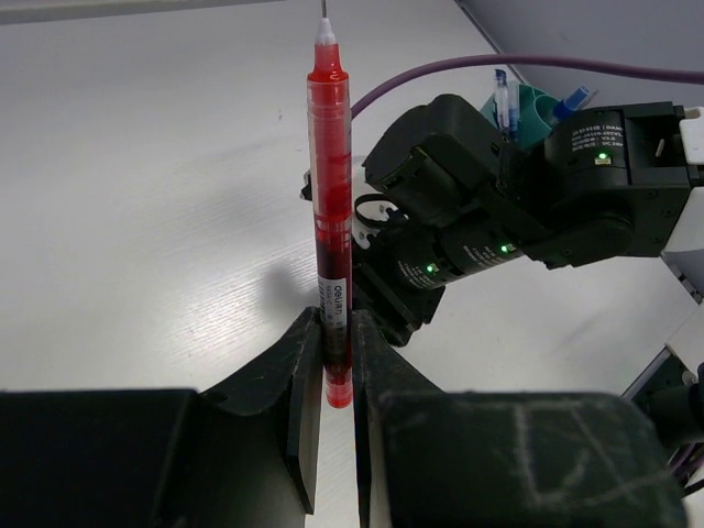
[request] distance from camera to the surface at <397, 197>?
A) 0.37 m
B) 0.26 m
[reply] B
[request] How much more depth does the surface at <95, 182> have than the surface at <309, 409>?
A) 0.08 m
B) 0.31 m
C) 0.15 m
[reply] B
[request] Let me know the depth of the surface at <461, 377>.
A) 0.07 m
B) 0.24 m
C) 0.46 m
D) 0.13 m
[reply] C
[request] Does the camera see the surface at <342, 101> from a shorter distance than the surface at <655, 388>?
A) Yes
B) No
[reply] A
